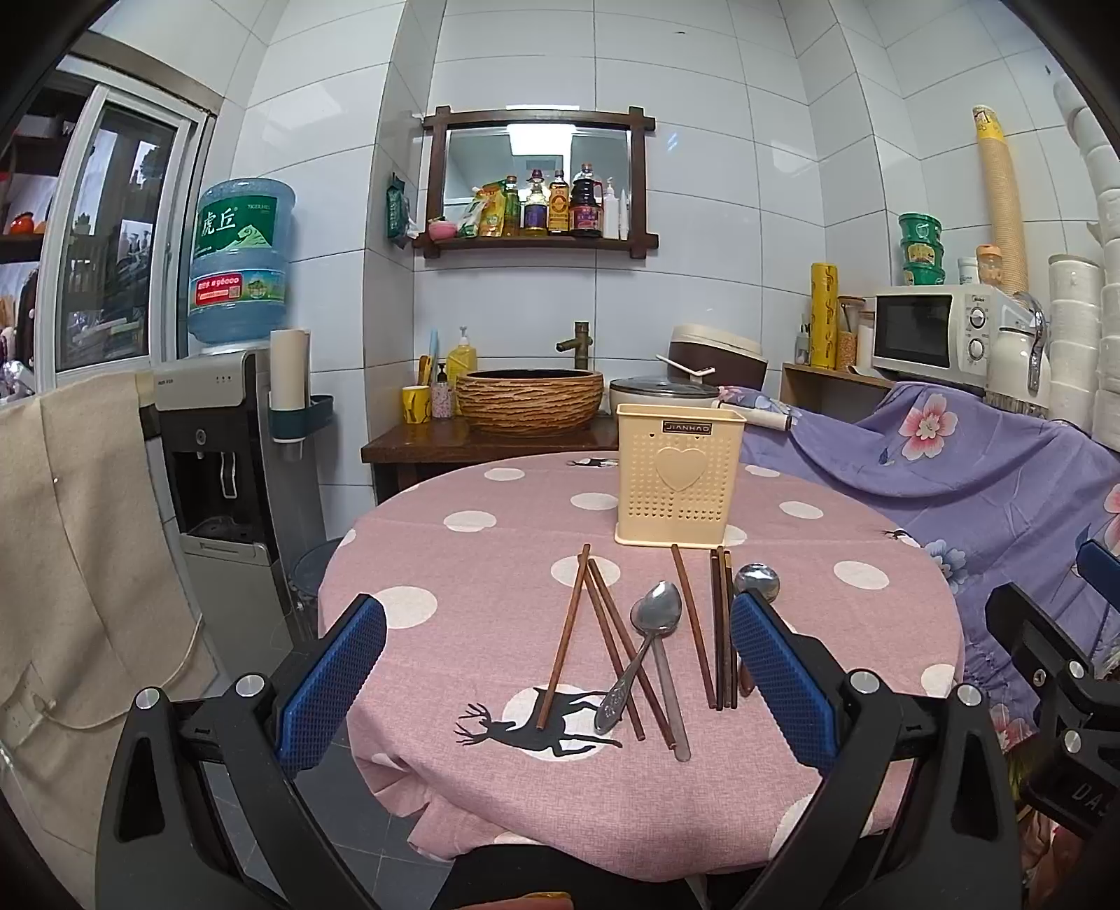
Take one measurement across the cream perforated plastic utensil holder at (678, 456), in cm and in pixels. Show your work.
Actual size ≈ 13.0 cm
Edges: (619, 473), (734, 479)
Size in the image = √((734 − 619)² + (479 − 473)²) = 115 px
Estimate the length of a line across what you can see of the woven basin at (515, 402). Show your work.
Actual size ≈ 34.7 cm
Edges: (458, 402), (600, 402)
Size in the image = 600 − 458 = 142 px
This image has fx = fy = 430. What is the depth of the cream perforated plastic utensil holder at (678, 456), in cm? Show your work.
Distance = focal length × actual size / size in the image = 430 × 13.0 / 115 = 48.6 cm
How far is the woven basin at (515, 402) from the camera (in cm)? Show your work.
Distance = focal length × actual size / size in the image = 430 × 34.7 / 142 = 105.1 cm
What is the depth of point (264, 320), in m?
0.757
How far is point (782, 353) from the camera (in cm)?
136.5
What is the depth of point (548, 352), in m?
1.345
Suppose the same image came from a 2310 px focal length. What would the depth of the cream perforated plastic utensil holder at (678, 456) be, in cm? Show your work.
Distance = focal length × actual size / size in the image = 2310 × 13.0 / 115 = 261.1 cm
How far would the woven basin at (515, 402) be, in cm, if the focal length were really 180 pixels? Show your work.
Distance = focal length × actual size / size in the image = 180 × 34.7 / 142 = 44.0 cm
